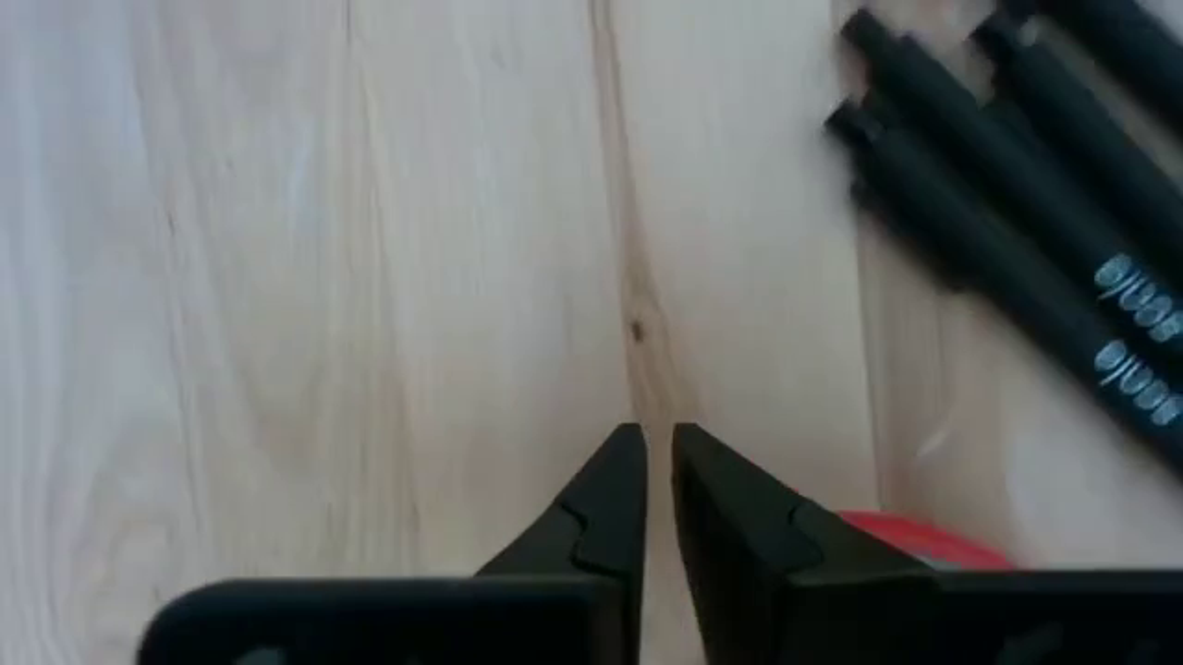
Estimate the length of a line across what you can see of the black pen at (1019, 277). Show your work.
Real span ≈ 1.3 cm
Edge pixels: (996, 303), (1041, 255)
Span in the image = √((1041 - 996)² + (303 - 255)²) = 66 px
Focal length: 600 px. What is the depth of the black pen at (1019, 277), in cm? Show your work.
Depth = focal length × real span / span in the image = 600 × 1.3 / 66 = 11.8 cm
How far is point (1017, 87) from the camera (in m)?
0.119
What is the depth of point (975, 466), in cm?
12.7
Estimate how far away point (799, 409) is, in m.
0.127
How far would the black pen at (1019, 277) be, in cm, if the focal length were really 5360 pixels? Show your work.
Depth = focal length × real span / span in the image = 5360 × 1.3 / 66 = 105.6 cm
